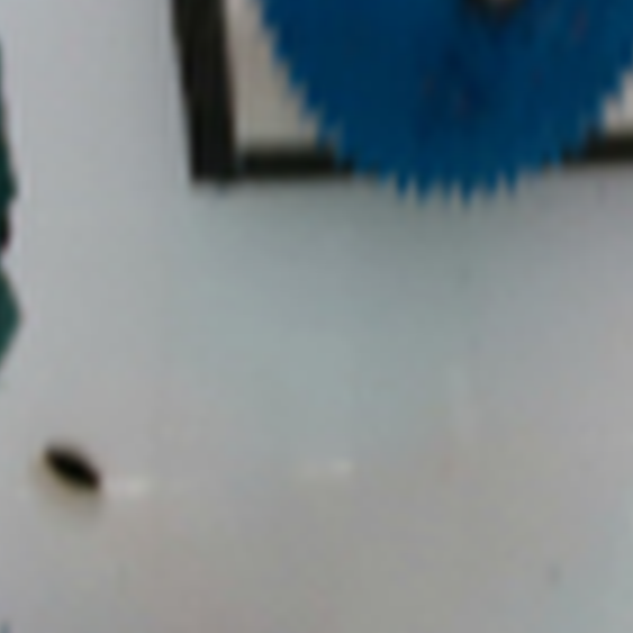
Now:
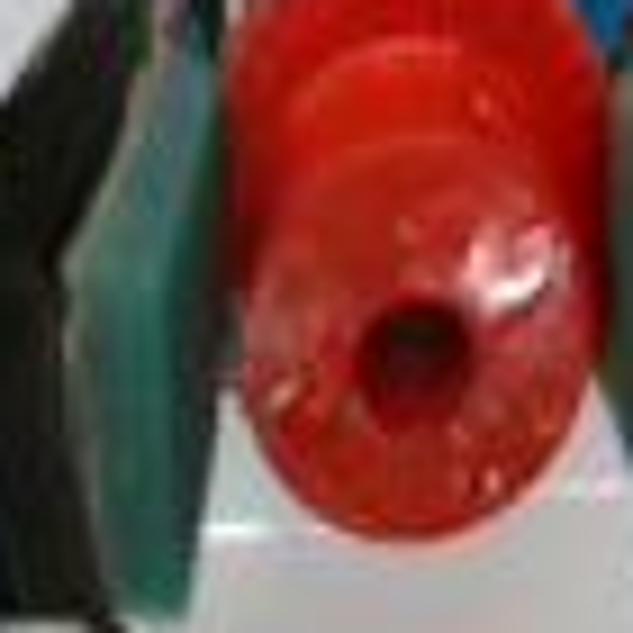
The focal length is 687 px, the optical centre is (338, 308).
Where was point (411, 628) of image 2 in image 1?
out of view
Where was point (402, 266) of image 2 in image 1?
out of view
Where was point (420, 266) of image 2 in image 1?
out of view
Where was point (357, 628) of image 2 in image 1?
out of view
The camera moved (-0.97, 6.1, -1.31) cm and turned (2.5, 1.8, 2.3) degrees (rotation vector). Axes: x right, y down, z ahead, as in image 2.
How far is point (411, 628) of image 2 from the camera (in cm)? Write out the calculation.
Match in image 1: out of view, so can't triangulate
Depth ≈ 36.6 cm
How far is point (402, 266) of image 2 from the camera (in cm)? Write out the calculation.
Match in image 1: out of view, so can't triangulate
Depth ≈ 7.7 cm
